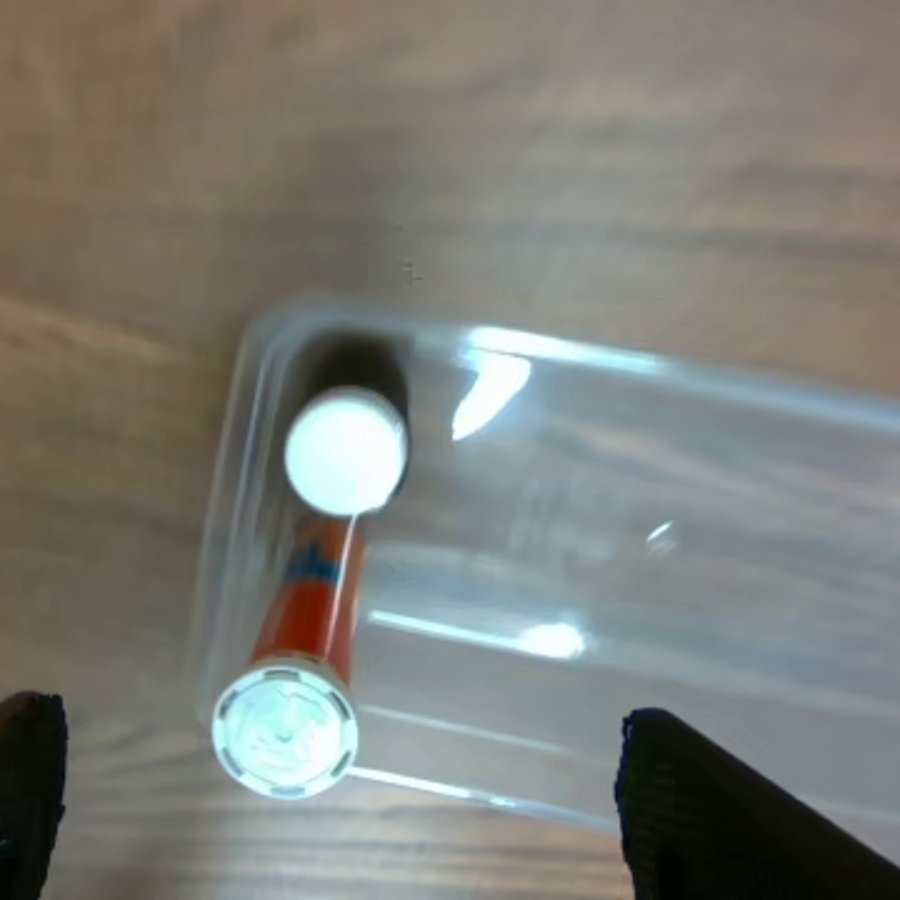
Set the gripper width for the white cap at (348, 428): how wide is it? 3.0 centimeters
